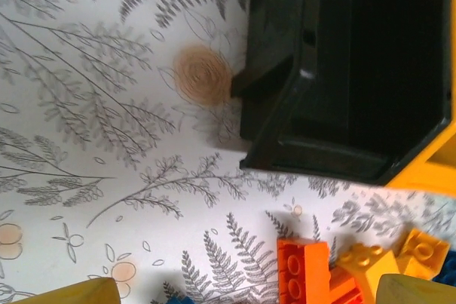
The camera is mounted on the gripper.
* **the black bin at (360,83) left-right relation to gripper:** right
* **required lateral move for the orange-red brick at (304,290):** right
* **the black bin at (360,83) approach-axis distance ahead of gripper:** 18.1 cm
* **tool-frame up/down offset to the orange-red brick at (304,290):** 7.1 cm down
